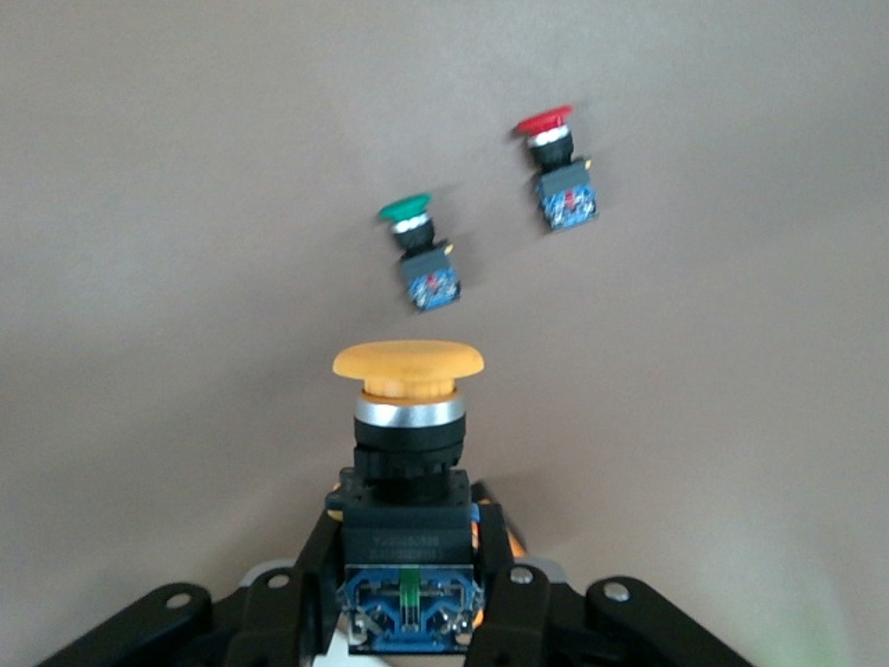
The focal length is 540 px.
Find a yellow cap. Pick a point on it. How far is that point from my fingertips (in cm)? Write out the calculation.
Where the fingertips would meet: at (412, 531), depth ≈ 16.4 cm
Yellow cap: at (396, 368), depth ≈ 13.6 cm
Forward = object depth - fingertip depth = 13.6 - 16.4 = -2.8 cm
Right of the fingertips ≈ -0.2 cm
Down from the fingertips ≈ -5.1 cm
Total distance = sqrt(forward^2 + right^2 + down^2) = sqrt((-2.8)^2 + (-0.2)^2 + (-5.1)^2) = 5.8 cm
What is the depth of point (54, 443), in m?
0.44
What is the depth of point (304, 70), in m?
0.36
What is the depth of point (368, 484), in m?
0.14
